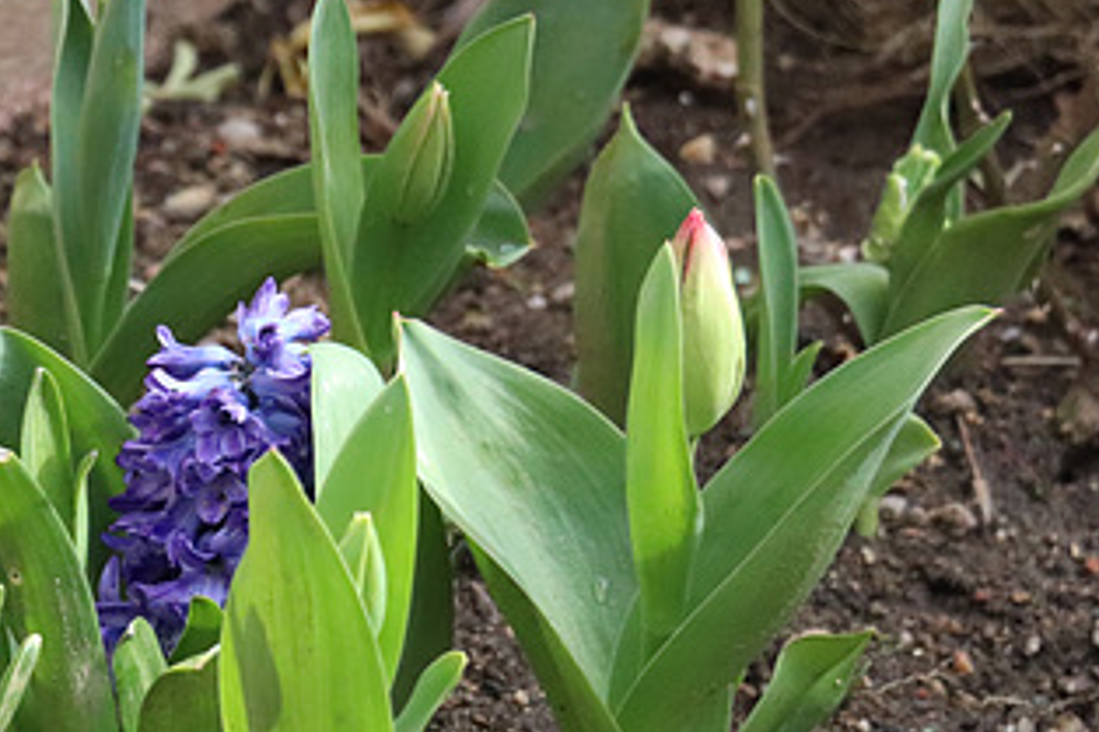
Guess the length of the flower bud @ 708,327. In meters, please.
0.06 meters
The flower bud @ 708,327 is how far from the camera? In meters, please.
1.04 meters
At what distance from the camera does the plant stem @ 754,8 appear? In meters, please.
1.50 meters
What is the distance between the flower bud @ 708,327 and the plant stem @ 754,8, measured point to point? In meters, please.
0.49 meters
